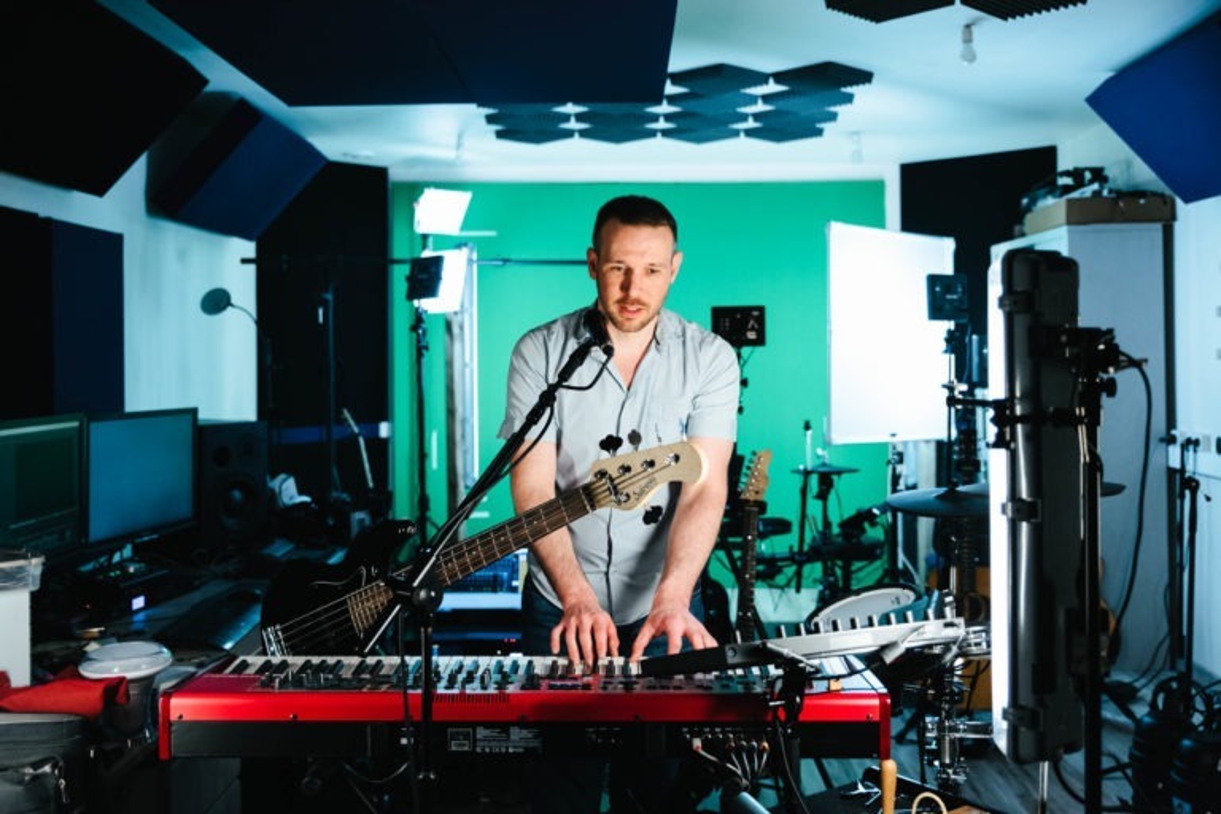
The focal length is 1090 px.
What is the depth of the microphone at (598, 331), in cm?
189.9
